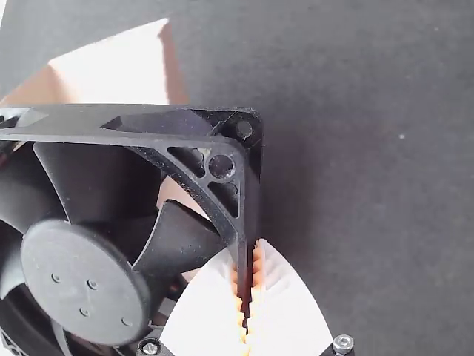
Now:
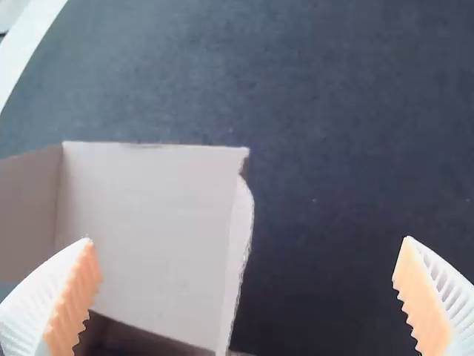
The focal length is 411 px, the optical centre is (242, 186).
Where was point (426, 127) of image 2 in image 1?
out of view
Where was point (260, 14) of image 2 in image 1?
out of view
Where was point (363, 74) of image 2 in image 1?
out of view
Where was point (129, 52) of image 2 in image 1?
out of view
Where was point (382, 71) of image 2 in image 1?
out of view
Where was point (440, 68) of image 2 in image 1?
out of view
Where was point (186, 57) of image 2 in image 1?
out of view
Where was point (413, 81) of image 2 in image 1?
out of view
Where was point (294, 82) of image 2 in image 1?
out of view
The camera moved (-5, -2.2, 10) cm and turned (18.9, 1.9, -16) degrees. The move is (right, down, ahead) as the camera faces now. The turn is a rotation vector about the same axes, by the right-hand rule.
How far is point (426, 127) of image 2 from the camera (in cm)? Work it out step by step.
Match in image 1: out of view, so can't triangulate
Estimated depth ~ 35.8 cm
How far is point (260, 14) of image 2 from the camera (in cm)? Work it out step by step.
Match in image 1: out of view, so can't triangulate
Estimated depth ~ 50.6 cm
